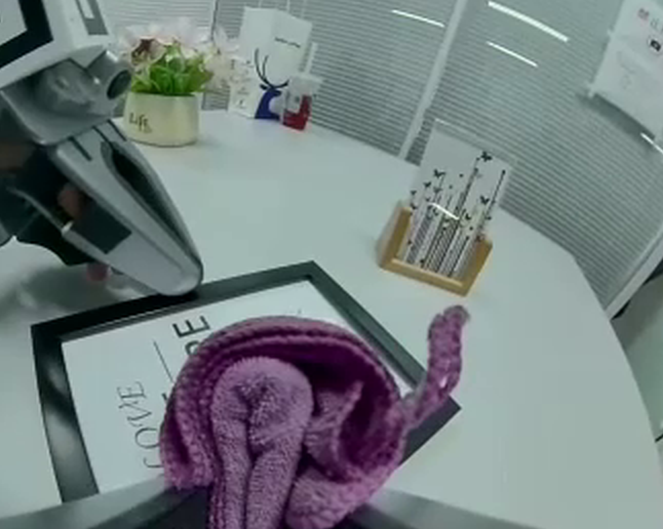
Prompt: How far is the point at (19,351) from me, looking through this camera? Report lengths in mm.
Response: Somewhere near 109 mm.

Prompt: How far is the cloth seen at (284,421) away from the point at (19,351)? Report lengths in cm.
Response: ~15.9 cm

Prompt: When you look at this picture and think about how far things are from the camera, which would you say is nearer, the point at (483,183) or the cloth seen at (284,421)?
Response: That would be the cloth seen at (284,421).

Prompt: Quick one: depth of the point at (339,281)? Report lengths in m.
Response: Around 0.268 m.

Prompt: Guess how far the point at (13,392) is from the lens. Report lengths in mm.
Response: 91 mm from the camera.

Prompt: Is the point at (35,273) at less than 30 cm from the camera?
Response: yep

